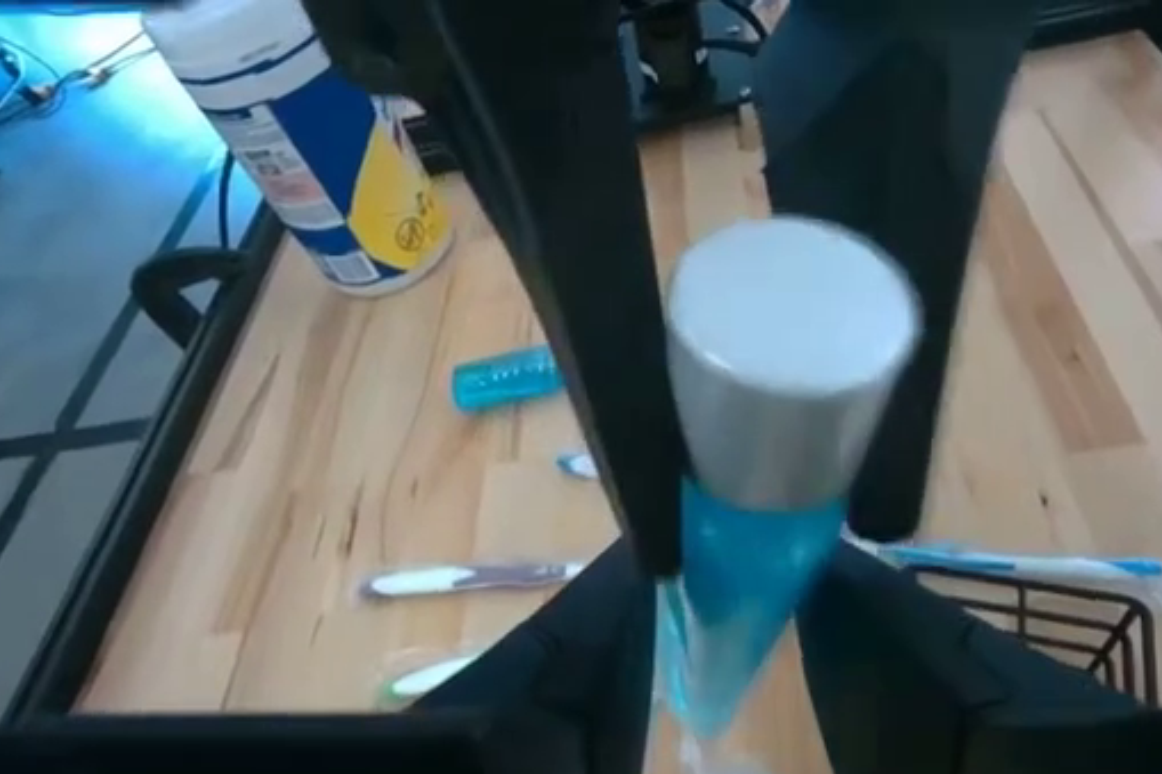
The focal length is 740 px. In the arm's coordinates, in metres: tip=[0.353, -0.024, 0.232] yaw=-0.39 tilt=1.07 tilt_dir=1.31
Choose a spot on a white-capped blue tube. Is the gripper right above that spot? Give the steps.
White-capped blue tube: at (772, 434)
Where the gripper would land: (730, 546)
Gap right in the picture ≈ 0.010 m
Gap up in the picture ≈ -0.016 m, after correcting for the viewing angle (in raw pixels, the point is above the landing spot)
Picture right, in the arm's axes = (cos(yaw), sin(yaw)) = (cos(-0.39), sin(-0.39)) = (0.925, -0.380)
Picture up, in the arm's axes = (-sin(yaw), cos(yaw)) = (0.380, 0.925)
Move = gap right × picture right + gap up × picture up = 0.010 × (0.925, -0.380) + (-0.016) × (0.380, 0.925) = (0.003, -0.019) m
Goal = tip + move = (0.353, -0.024) + (0.003, -0.019) = (0.356, -0.043) m
Length of the move = √(0.003² + (-0.019)²) = 0.019 m
Lined up (within 0.02 m)? 0.019 < 0.02, so yes
